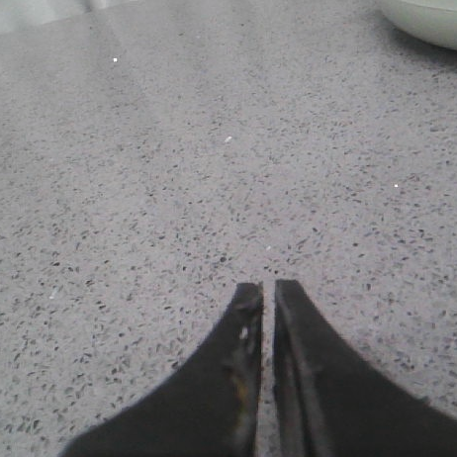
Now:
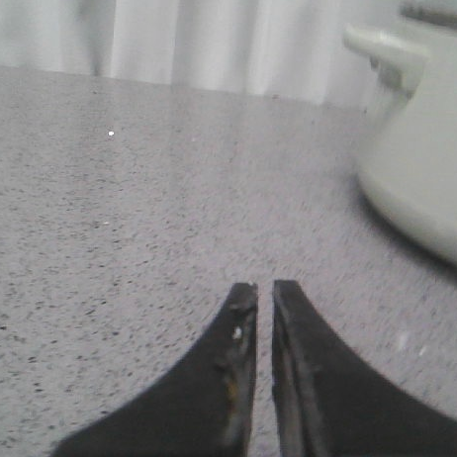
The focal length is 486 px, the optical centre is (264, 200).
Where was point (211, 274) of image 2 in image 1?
[243, 157]
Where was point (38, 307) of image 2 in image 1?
[83, 236]
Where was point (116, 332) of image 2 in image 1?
[162, 236]
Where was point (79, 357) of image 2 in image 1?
[132, 268]
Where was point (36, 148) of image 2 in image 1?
[48, 98]
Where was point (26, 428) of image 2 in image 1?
[97, 342]
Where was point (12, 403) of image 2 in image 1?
[80, 324]
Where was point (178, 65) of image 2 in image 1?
out of view
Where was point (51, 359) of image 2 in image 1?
[107, 277]
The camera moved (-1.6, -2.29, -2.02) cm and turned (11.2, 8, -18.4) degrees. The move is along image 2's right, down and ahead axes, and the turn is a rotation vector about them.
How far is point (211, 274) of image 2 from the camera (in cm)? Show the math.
Same point in image 1: (243, 157)
Lens distortion: small
Without the rotation = (243, 157) rotated by (-11.2, -8, 18.4) degrees = (175, 235)
Parallax in y = 235 - 274 = -39 px
Pixels from centre = 235 - 200 = 35 px
Depth = (focal length * move down - pixels from centre * move ahead) / parallax = (486 * (-2.29) - 35 * (-2.02)) / (-39) = (-1112.94 - (-70.7)) / (-39) = -1042.24 / (-39) = 26.7 cm
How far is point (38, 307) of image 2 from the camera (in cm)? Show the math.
Same point in image 1: (83, 236)
Lens distortion: small
Without the rotation = (83, 236) rotated by (-11.2, -8, 18.4) degrees = (-22, 261)
Parallax in x = -22 - 38 = -60 px
Pixels from centre = -22 - 264 = -286 px
Depth = (focal length * move right - pixels from centre * move ahead) / parallax = (486 * (-1.6) - (-286) * (-2.02)) / (-60) = (-777.6 - 577.72) / (-60) = -1355.32 / (-60) = 22.6 cm
